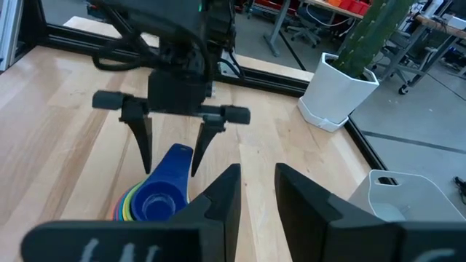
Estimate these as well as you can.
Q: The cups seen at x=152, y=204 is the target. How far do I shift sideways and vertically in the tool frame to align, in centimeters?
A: 9.3 left and 9.5 down
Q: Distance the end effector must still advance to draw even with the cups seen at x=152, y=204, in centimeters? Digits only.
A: 10.0
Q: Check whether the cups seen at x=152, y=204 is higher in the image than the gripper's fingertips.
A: no
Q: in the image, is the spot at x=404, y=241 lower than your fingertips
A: yes
